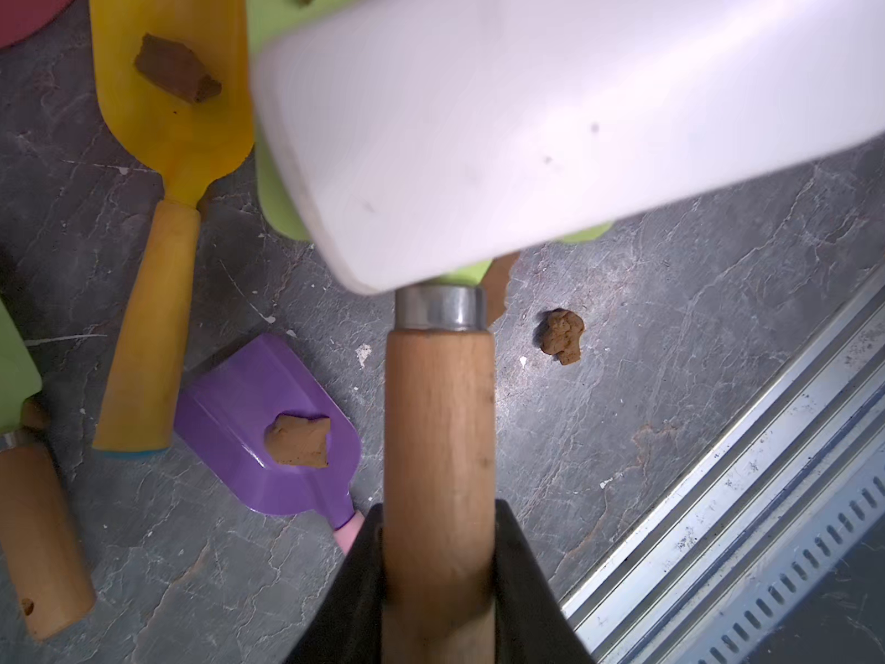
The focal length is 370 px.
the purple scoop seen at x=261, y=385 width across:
0.065 m
